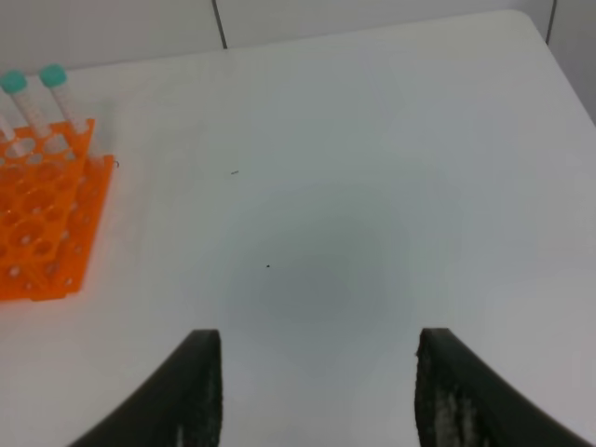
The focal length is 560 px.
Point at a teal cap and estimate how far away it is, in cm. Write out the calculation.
Location: (52, 74)
Edge pixels: (41, 81), (63, 70)
Span in the image = sqrt((63 - 41)^2 + (81 - 70)^2) = 25 px
Actual span ≈ 2.0 cm
Depth = focal length * actual span / span in the image = 560 * 2.0 / 25 = 44.8 cm
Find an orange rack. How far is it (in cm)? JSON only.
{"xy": [52, 193], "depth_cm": 47.8}
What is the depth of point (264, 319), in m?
0.431
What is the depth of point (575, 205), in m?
0.465
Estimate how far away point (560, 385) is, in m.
0.372
